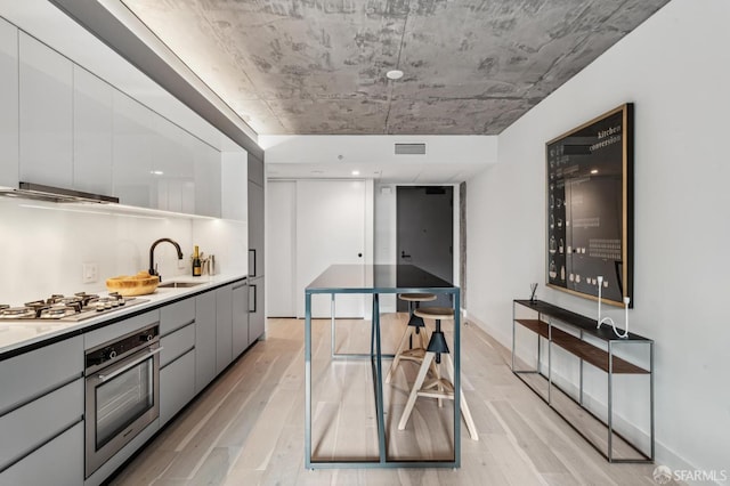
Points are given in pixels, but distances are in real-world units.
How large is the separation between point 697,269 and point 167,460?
295cm

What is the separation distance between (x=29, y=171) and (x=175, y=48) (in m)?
1.33

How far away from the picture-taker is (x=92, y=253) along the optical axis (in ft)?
7.67

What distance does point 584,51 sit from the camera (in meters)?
2.34

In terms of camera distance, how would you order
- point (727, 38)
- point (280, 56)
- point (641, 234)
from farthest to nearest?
point (280, 56), point (641, 234), point (727, 38)

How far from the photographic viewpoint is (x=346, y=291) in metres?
1.84

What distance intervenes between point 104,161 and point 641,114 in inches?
122

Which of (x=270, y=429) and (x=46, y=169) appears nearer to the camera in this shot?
(x=46, y=169)

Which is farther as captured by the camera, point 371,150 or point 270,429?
point 371,150

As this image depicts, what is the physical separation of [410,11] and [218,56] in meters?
1.36

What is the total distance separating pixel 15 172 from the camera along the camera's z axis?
4.73 feet

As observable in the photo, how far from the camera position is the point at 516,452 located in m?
2.04

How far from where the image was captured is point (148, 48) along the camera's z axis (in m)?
2.07

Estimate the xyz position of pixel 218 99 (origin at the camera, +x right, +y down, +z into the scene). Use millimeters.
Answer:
(-1342, -1311, 3195)

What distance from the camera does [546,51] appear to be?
2.36 m

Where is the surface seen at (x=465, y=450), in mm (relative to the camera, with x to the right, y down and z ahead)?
(598, 1227, 2068)

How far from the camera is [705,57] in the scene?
166 cm

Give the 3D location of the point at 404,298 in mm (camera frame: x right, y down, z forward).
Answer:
(313, 440, 2775)

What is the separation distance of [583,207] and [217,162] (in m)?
3.35

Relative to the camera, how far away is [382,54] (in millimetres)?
2395

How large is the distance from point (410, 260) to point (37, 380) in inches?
201

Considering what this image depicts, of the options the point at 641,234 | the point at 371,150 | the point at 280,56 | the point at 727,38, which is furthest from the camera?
the point at 371,150

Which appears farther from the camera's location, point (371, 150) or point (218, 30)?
point (371, 150)
